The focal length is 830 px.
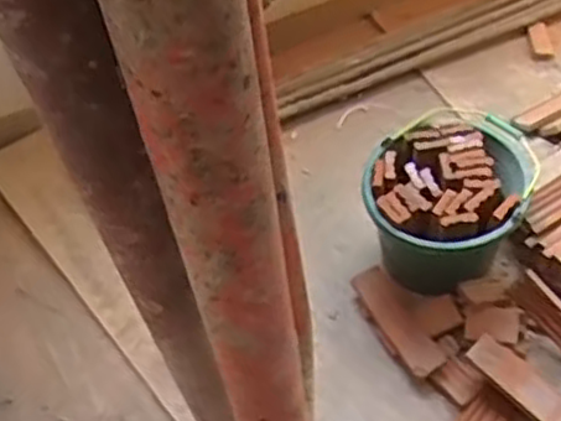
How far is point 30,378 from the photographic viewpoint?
4.904ft

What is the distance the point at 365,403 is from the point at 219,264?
116.8 cm

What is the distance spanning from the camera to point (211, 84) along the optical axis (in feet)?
0.825

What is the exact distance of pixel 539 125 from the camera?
1.819 m

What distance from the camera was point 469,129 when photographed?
151.4cm

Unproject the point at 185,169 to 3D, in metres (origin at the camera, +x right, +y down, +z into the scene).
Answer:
(-0.032, -0.014, 0.281)

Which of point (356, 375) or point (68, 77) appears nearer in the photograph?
point (68, 77)

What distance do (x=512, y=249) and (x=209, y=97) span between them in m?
1.437

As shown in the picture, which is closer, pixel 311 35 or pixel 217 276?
pixel 217 276

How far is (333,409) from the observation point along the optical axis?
1431mm

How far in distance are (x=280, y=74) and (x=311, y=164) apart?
33.4 cm

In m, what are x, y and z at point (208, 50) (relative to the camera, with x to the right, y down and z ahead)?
(-0.021, -0.046, 0.240)

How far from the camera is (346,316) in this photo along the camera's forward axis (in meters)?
1.566

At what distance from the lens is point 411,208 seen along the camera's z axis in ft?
4.674

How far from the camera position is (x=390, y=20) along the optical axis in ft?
6.711

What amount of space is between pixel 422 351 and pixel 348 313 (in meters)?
0.162

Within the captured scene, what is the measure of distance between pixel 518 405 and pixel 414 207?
379 mm

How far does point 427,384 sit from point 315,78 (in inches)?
27.83

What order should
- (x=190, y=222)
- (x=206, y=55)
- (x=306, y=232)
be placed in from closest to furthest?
(x=206, y=55)
(x=190, y=222)
(x=306, y=232)

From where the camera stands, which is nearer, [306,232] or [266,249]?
[266,249]

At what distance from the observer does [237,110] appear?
0.267m

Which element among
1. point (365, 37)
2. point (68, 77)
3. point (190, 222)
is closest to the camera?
point (68, 77)

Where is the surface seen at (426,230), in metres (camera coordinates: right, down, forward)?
(0.247, 0.034, 1.407)
